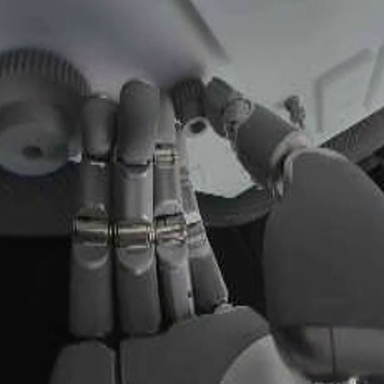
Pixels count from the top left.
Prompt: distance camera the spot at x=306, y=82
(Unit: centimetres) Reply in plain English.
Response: The range from the camera to the spot at x=306, y=82 is 14.6 cm.

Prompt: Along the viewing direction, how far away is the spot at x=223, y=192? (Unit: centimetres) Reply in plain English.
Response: The z-distance from the camera to the spot at x=223, y=192 is 32.4 cm.

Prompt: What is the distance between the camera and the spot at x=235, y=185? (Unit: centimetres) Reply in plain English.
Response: The picture puts the spot at x=235, y=185 at a depth of 31.2 cm.

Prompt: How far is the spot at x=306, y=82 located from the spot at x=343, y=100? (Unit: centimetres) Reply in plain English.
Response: Taking depth into account, the spot at x=306, y=82 and the spot at x=343, y=100 are 6.7 cm apart.

